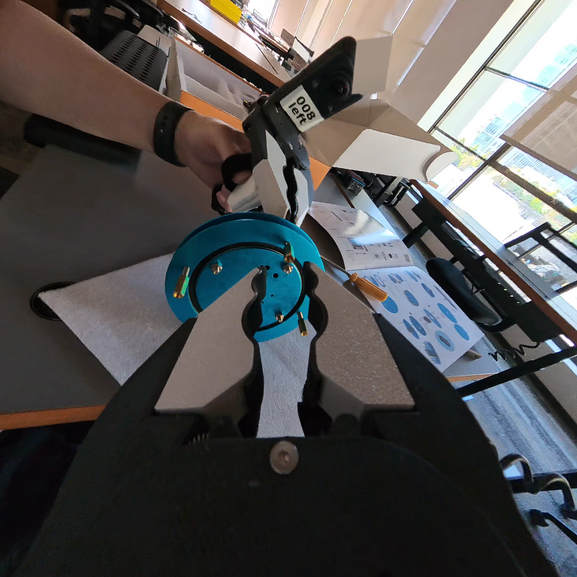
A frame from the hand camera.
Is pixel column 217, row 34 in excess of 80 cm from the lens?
yes
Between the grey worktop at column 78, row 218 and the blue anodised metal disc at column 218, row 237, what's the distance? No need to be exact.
17 cm
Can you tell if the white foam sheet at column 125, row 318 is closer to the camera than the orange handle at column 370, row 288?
yes
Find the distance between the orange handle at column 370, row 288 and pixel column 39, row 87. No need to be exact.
46 cm
